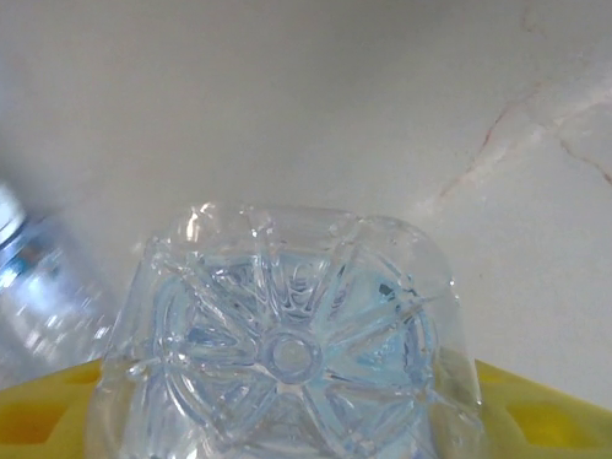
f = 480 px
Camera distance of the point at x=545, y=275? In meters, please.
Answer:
0.164 meters.
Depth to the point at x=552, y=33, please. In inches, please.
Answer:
4.5 inches.
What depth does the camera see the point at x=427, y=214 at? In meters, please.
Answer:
0.159 meters.
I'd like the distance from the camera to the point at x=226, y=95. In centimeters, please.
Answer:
14.7 centimeters.
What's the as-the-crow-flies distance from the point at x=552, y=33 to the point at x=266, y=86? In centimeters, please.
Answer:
7.5 centimeters.
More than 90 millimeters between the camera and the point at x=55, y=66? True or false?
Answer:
True.
